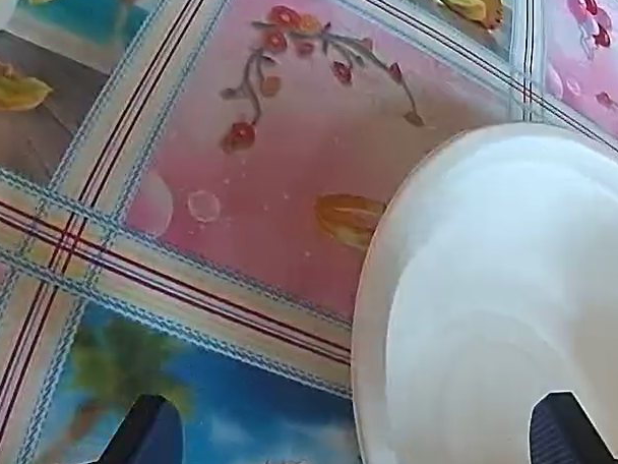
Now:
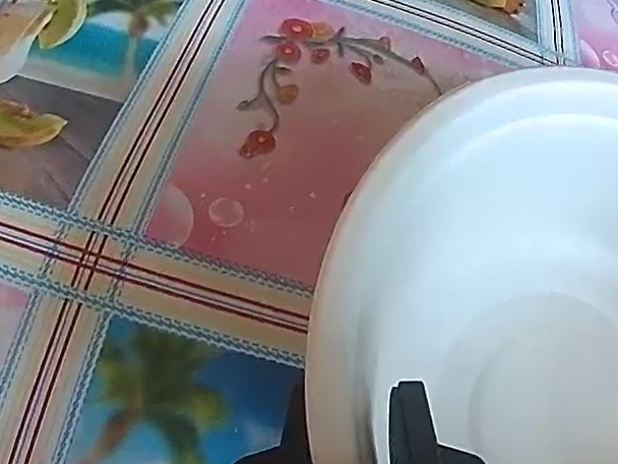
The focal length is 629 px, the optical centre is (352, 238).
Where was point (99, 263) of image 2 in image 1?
[77, 246]
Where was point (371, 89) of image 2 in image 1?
[350, 91]
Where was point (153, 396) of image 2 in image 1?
[123, 386]
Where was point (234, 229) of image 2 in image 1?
[210, 223]
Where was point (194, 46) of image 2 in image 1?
[184, 22]
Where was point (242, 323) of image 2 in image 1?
[213, 320]
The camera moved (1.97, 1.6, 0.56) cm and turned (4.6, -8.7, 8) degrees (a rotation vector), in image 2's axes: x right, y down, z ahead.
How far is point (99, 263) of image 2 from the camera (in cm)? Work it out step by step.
In image 1: (77, 246)
Lens distortion: too large to triangulate
Estimated depth ≈ 15.2 cm
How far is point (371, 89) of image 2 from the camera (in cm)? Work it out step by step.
In image 1: (350, 91)
Lens distortion: small
With the camera's turn undone = (350, 91) rotated by (-4.6, 8.7, -8) degrees = (428, 137)
Disparity in x = 428 − 371 = 57 px
Pixels from centre = 428 − 352 = 76 px
Depth = (focal length × move right − pixels from centre × move ahead) ÷ disparity = (629 × 1.97 − 76 × 0.56) ÷ 57 = (1239.13 − 42.56) ÷ 57 = 1196.57 ÷ 57 = 21.0 cm
